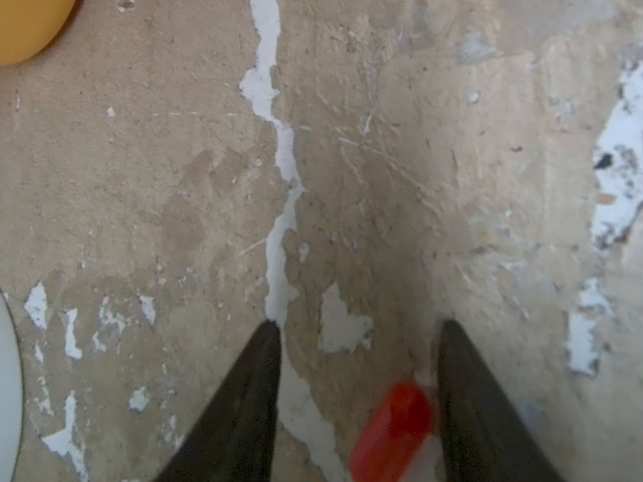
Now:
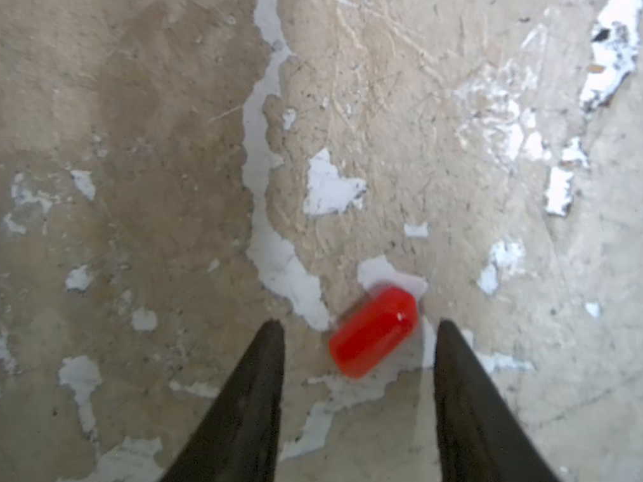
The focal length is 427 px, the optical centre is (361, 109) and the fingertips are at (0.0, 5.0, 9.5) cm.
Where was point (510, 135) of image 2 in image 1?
[516, 273]
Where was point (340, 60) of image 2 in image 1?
[345, 195]
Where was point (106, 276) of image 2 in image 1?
[158, 399]
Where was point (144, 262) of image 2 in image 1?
[187, 388]
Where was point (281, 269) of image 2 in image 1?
[299, 410]
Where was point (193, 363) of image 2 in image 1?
out of view
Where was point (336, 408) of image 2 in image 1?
out of view
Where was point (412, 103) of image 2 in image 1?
[412, 237]
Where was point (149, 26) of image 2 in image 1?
[199, 171]
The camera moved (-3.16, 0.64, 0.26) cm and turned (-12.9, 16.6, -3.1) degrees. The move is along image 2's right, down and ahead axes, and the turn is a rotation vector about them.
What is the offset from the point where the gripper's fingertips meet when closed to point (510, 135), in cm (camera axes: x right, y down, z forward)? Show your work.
Match in image 1: (516, 273)
Lens distortion: small
Without the rotation = (516, 273) rotated by (12.9, -16.6, 3.1) degrees = (375, 168)
Parallax in x = 375 - 510 = -135 px
Pixels from centre = 375 - 361 = 14 px
Depth = (focal length * move right - pixels from centre * move ahead) / parallax = (427 * (-3.16) - 14 * 0.26) / (-135) = (-1349.32 - 3.64) / (-135) = -1352.96 / (-135) = 10.0 cm
Right of the camera = (x - centre x) * depth / focal length = (510 - 361) * 10.0 / 427 = 3.5 cm
Down from the camera = (y - centre y) * depth / focal length = (135 - 109) * 10.0 / 427 = 0.6 cm
Offset = (right, down, depth) - fingertips = (3.5, 0.6, 10.0) - (0.0, 5.0, 9.5) = (3.5, -4.4, 0.5) cm
Would closing now pinch that exact spot? no
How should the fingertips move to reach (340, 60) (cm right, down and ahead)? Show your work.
Match in image 1: (345, 195)
Lens distortion: small
Without the rotation = (345, 195) rotated by (12.9, -16.6, 3.1) degrees = (215, 95)
Parallax in x = 215 - 340 = -125 px
Pixels from centre = 215 - 361 = -146 px
Depth = (focal length * move right - pixels from centre * move ahead) / parallax = (427 * (-3.16) - (-146) * 0.26) / (-125) = (-1349.32 - (-37.96)) / (-125) = -1311.36 / (-125) = 10.5 cm
Right of the camera = (x - centre x) * depth / focal length = (340 - 361) * 10.5 / 427 = -0.5 cm
Down from the camera = (y - centre y) * depth / focal length = (60 - 109) * 10.5 / 427 = -1.2 cm
Offset = (right, down, depth) - fingertips = (-0.5, -1.2, 10.5) - (0.0, 5.0, 9.5) = (-0.5, -6.2, 1.0) cm
Would closing now pinch that exact spot? no
